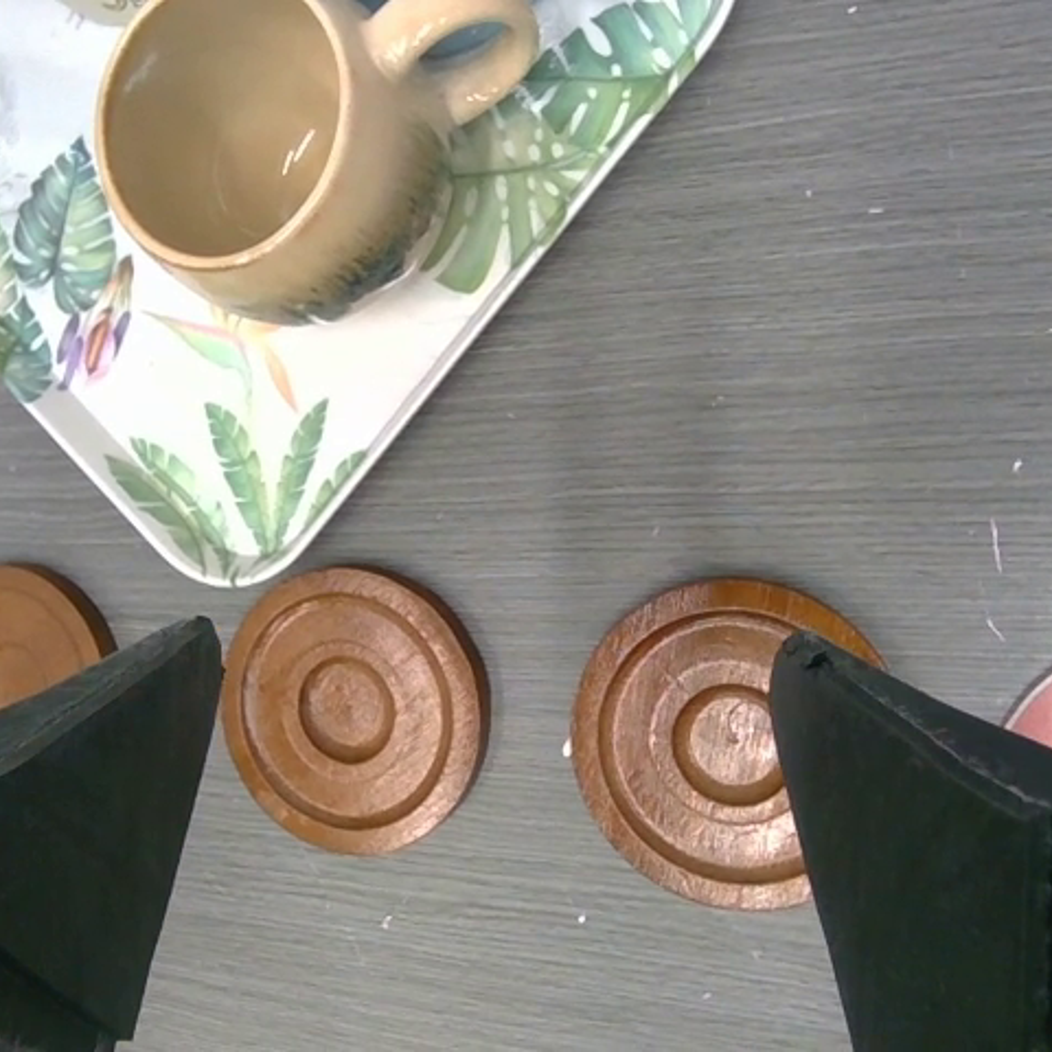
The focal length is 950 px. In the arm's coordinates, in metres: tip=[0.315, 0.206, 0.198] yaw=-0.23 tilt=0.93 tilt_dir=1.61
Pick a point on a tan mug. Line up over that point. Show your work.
Tan mug: pixel (277, 115)
Where the gripper would land: (675, 595)
Offset right in the image ≈ -0.128 m
Offset up in the image ≈ 0.166 m
Image right, in the arm's axes = (cos(yaw), sin(yaw)) = (cos(-0.23), sin(-0.23)) = (0.974, -0.228)
Image up, in the arm's axes = (-sin(yaw), cos(yaw)) = (0.228, 0.974)
Move = offset right · image right + offset up · image up = -0.128 · (0.974, -0.228) + 0.166 · (0.228, 0.974) = (-0.087, 0.191) m
New position = tip + move = (0.315, 0.206) + (-0.087, 0.191) = (0.228, 0.397) m
Distance to move = √((-0.087)² + 0.191²) = 0.210 m
Lined up already (within 0.02 m)? 0.210 ≥ 0.02, so no
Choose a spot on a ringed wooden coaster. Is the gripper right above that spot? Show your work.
Ringed wooden coaster: pixel (671, 713)
Where the gripper would land: (675, 595)
Offset right in the image ≈ -0.001 m
Offset up in the image ≈ -0.039 m
Image right, in the arm's axes = (cos(yaw), sin(yaw)) = (cos(-0.23), sin(-0.23)) = (0.974, -0.228)
Image up, in the arm's axes = (-sin(yaw), cos(yaw)) = (0.228, 0.974)
Move = offset right · image right + offset up · image up = -0.001 · (0.974, -0.228) + (-0.039) · (0.228, 0.974) = (-0.010, -0.038) m
New position = tip + move = (0.315, 0.206) + (-0.010, -0.038) = (0.305, 0.168) m
Distance to move = √((-0.010)² + (-0.038)²) = 0.039 m
Lined up (within 0.02 m)? 0.039 ≥ 0.02, so no
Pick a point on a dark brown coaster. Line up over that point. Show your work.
Dark brown coaster: pixel (12, 630)
Where the gripper would land: (675, 595)
Offset right in the image ≈ -0.286 m
Offset up in the image ≈ -0.018 m
Image right, in the arm's axes = (cos(yaw), sin(yaw)) = (cos(-0.23), sin(-0.23)) = (0.974, -0.228)
Image up, in the arm's axes = (-sin(yaw), cos(yaw)) = (0.228, 0.974)
Move = offset right · image right + offset up · image up = -0.286 · (0.974, -0.228) + (-0.018) · (0.228, 0.974) = (-0.283, 0.048) m
New position = tip + move = (0.315, 0.206) + (-0.283, 0.048) = (0.032, 0.254) m
Distance to move = √((-0.283)² + 0.048²) = 0.287 m
Lined up already (within 0.02 m)? 0.287 ≥ 0.02, so no
